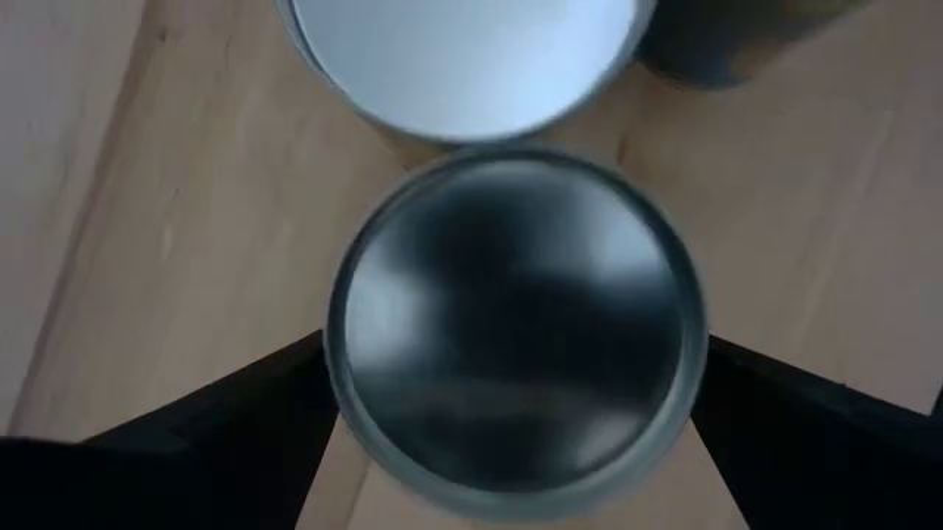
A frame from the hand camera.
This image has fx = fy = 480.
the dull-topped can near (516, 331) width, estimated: 0.061 m.
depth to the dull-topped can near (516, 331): 0.076 m.
